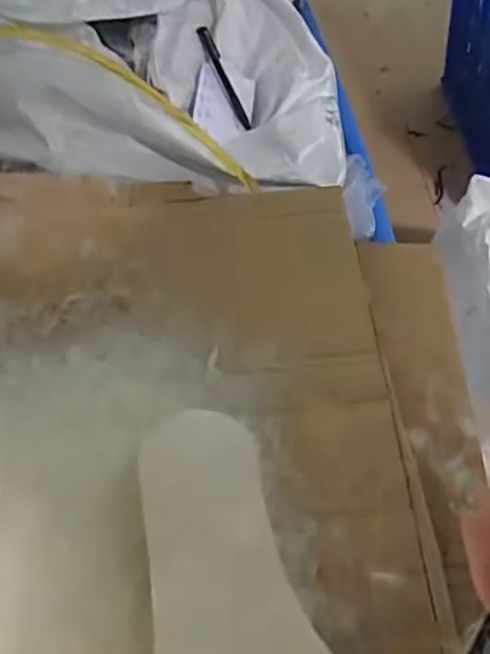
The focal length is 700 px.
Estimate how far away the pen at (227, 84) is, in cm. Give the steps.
Edge pixels: (200, 27), (246, 130)
Actual size across the line of sight ≈ 13.0 cm
Apparent size = sqrt((246 - 200)^2 + (130 - 27)^2) = 113 px
Depth = focal length * actual size / apparent size = 700 * 13.0 / 113 = 80.5 cm
